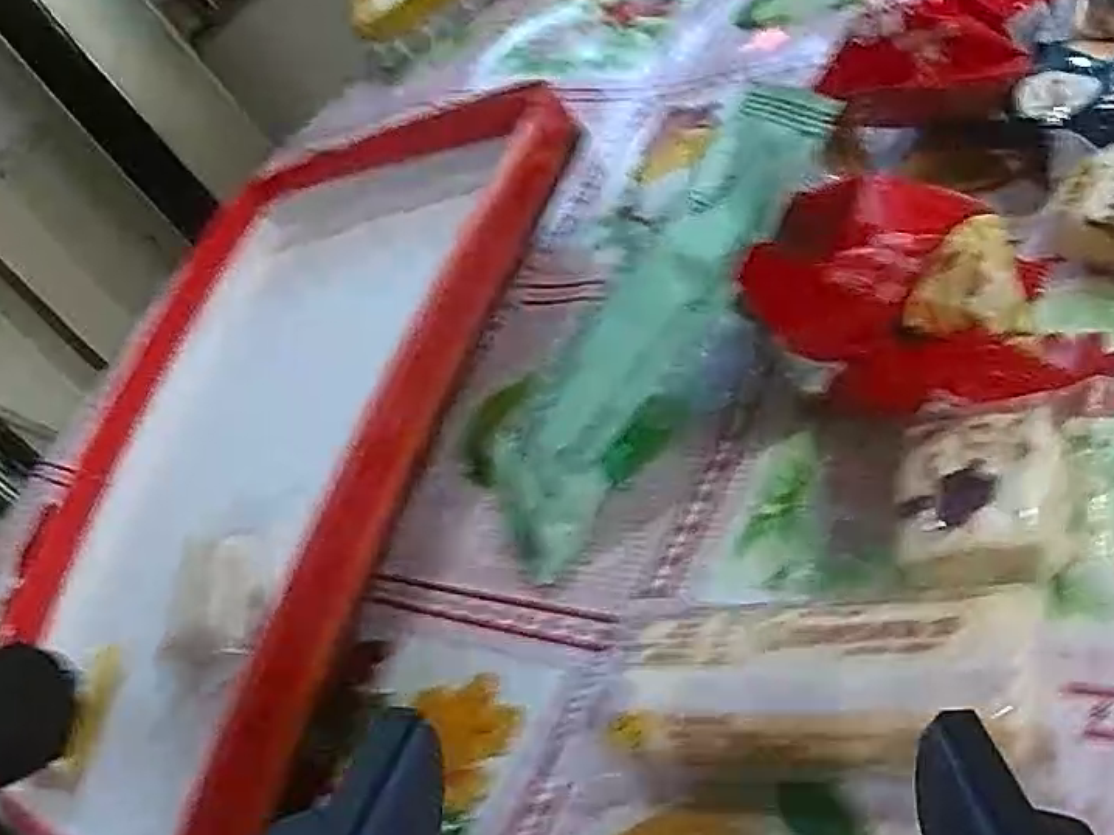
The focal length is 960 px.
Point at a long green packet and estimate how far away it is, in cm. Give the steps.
Location: (608, 384)
Edges: (510, 530), (817, 95)
Apparent size = √((817 - 510)² + (530 - 95)²) = 532 px
True size ≈ 12.8 cm
Depth = focal length · true size / apparent size = 960 · 12.8 / 532 = 23.1 cm
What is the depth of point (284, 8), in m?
1.785
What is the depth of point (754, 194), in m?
0.215
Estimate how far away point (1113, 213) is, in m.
0.194
